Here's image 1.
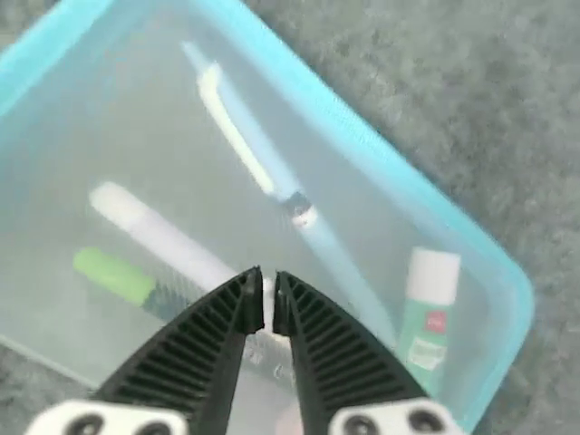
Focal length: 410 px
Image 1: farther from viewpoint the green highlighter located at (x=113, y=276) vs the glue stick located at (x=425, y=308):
The glue stick.
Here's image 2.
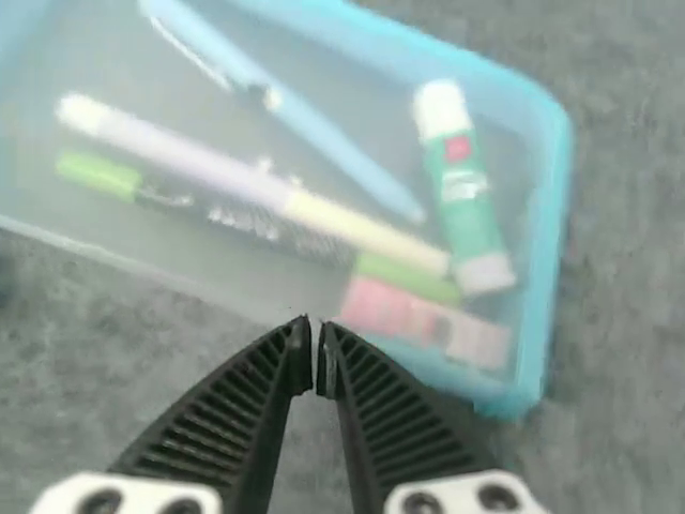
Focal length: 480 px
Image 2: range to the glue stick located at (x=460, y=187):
20 centimetres.
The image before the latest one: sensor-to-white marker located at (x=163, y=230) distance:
18 centimetres.
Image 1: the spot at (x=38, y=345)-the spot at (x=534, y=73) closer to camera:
The spot at (x=38, y=345).
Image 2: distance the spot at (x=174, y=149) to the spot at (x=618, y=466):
20 centimetres.
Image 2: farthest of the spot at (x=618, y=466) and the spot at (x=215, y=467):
The spot at (x=618, y=466).
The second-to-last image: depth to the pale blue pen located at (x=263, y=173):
18 centimetres.
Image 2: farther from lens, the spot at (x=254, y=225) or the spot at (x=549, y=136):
The spot at (x=549, y=136).
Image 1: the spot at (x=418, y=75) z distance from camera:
20 centimetres.
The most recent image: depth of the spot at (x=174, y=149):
18 centimetres.
